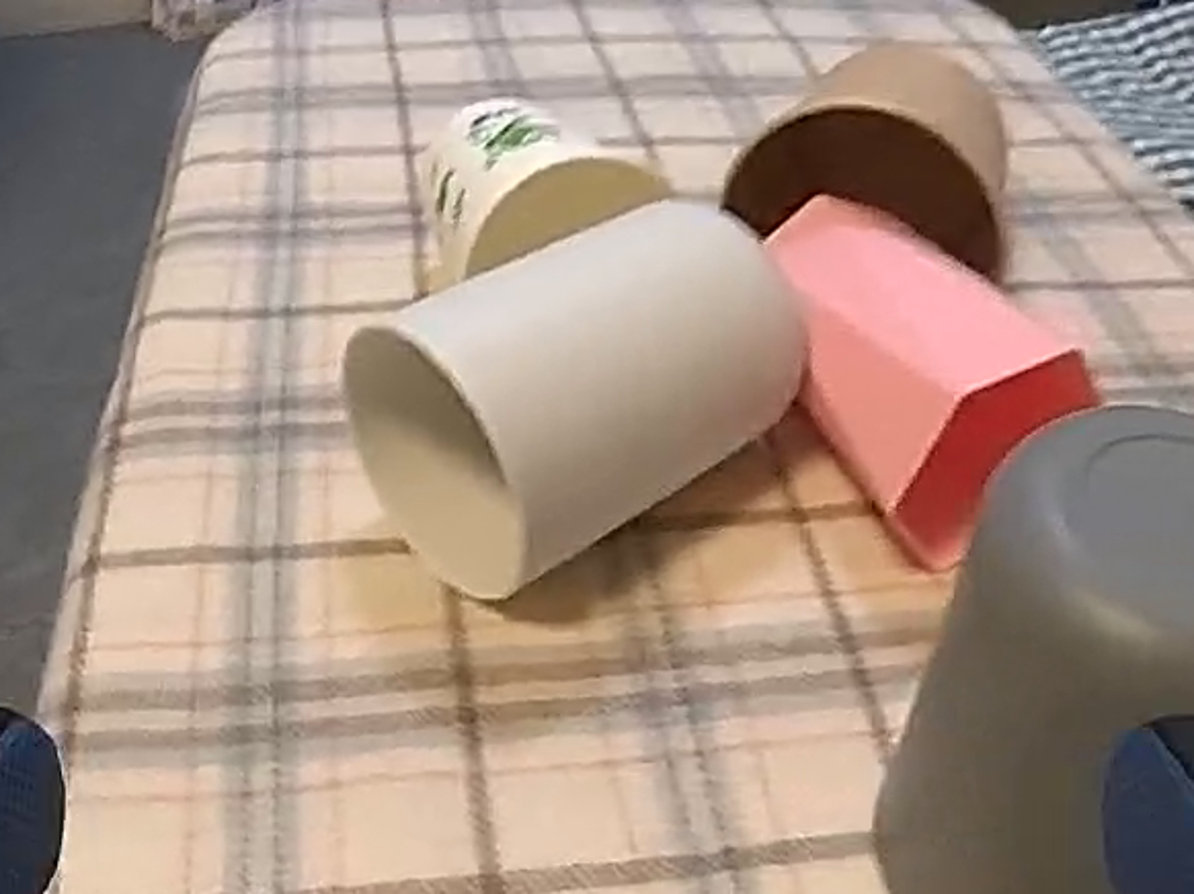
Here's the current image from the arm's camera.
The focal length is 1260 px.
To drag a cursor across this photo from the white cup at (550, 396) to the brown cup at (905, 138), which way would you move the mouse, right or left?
right
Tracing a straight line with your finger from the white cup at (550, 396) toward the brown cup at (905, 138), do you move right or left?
right
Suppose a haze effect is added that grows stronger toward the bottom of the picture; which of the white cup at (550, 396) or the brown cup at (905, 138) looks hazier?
the white cup
